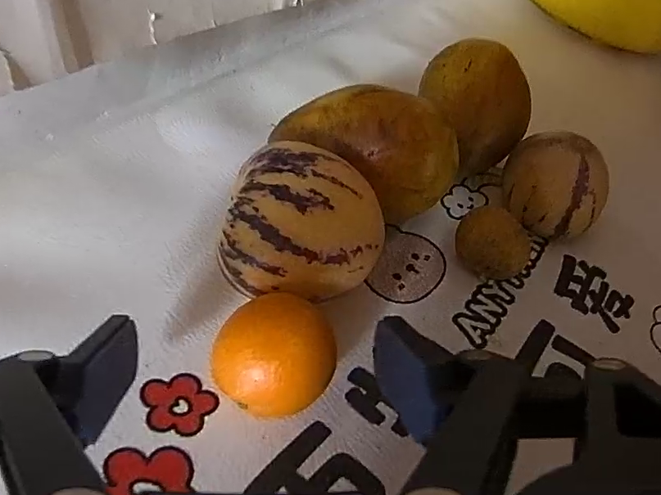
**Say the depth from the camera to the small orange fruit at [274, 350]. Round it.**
0.15m

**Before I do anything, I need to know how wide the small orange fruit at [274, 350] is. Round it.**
0.03m

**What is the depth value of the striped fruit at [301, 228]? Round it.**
0.17m

